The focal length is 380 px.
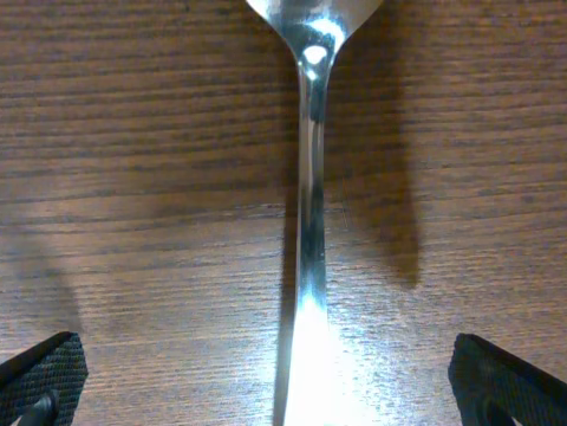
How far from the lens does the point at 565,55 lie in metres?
0.10

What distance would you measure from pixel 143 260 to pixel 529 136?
0.350 feet

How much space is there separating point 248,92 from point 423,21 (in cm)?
4.5

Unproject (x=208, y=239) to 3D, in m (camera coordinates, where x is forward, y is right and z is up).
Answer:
(0.099, -0.020, -0.007)

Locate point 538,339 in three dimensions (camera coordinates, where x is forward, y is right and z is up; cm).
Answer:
(12.4, 8.0, -3.9)

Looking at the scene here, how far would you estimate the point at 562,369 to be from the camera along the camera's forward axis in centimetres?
12.9

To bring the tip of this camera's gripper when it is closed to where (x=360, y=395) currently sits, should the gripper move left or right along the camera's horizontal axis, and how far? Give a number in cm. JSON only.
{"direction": "right", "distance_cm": 2.9}

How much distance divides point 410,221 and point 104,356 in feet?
0.30

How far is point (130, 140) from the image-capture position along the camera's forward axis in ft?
0.29

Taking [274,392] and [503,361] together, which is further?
[274,392]

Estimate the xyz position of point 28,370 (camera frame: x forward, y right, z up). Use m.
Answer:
(0.071, -0.049, -0.031)

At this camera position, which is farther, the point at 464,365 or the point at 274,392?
the point at 274,392

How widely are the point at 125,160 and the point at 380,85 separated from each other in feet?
0.21

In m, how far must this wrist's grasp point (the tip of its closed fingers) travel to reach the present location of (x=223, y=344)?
0.02

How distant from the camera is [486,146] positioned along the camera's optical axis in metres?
0.10

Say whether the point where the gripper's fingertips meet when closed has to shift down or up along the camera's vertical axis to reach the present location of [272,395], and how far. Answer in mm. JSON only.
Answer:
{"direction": "down", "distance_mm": 21}

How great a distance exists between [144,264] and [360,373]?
0.237 ft

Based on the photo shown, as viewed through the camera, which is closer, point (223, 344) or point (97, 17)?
point (97, 17)

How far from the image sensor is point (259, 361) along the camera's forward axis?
0.367 ft

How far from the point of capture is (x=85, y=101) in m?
0.09

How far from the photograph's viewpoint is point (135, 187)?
3.65 inches

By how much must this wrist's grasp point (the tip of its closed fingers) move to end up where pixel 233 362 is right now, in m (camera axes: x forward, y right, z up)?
(0.016, -0.009, -0.009)

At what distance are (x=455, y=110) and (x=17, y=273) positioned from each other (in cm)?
11.9

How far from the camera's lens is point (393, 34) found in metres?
0.09

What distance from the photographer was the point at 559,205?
0.11 m
